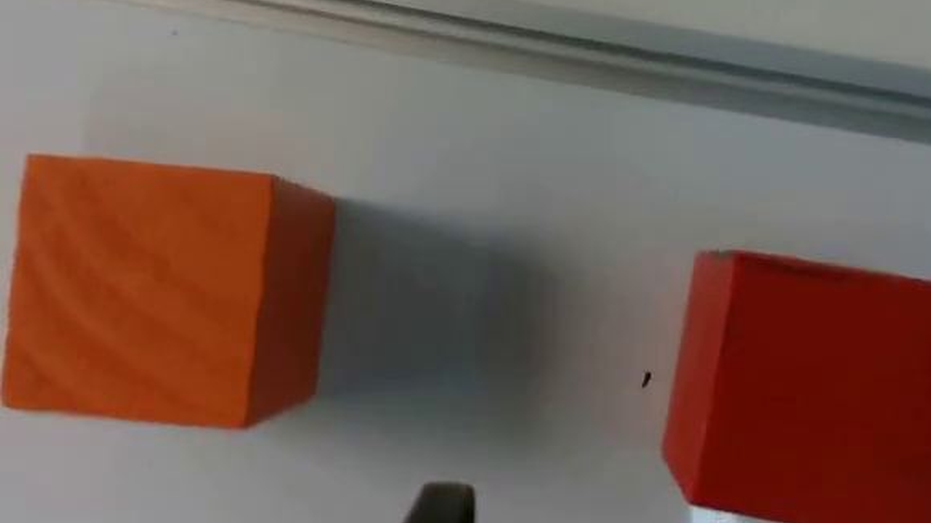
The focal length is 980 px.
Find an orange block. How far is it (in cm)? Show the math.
Pixel: (169, 286)
Opposite edges: (156, 421), (181, 167)
Apparent size = √((181 − 156)² + (421 − 167)²) = 255 px
Actual size ≈ 5.0 cm
Distance from the camera = focal length × actual size / apparent size = 980 × 5.0 / 255 = 19.2 cm
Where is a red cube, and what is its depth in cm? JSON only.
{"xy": [825, 395], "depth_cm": 18.5}
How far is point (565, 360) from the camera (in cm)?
24.2
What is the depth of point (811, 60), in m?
0.24
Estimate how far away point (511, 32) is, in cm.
24.2
